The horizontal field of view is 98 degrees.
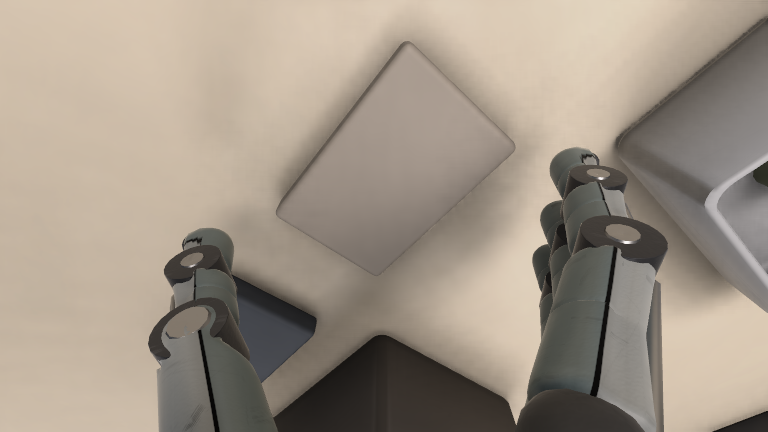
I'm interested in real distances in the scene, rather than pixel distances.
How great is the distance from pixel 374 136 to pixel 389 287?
95mm

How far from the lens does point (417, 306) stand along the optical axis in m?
0.199

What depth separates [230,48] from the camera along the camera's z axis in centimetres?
12.4

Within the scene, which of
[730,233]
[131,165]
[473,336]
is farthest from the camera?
[473,336]

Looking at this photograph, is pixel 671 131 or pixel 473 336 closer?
pixel 671 131

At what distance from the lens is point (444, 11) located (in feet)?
0.389

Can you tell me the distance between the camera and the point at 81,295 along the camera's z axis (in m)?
0.190

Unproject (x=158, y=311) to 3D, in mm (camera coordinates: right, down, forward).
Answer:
(-133, 57, 198)

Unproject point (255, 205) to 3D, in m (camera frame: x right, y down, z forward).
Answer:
(-0.062, -0.005, 0.160)

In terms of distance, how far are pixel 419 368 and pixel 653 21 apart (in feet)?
0.660

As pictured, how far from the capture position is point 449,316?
204 millimetres

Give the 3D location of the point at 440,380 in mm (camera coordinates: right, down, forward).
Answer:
(36, 105, 213)

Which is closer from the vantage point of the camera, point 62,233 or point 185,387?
point 185,387

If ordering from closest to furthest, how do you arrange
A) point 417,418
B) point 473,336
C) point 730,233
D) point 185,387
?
point 185,387, point 730,233, point 417,418, point 473,336

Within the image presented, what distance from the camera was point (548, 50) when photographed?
0.126 meters

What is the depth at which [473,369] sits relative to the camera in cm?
23.3

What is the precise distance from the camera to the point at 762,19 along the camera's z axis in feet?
0.399

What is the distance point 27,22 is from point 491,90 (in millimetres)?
171

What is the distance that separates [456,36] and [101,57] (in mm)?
133

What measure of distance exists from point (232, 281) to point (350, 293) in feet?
0.315

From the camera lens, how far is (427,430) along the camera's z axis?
17.7 cm
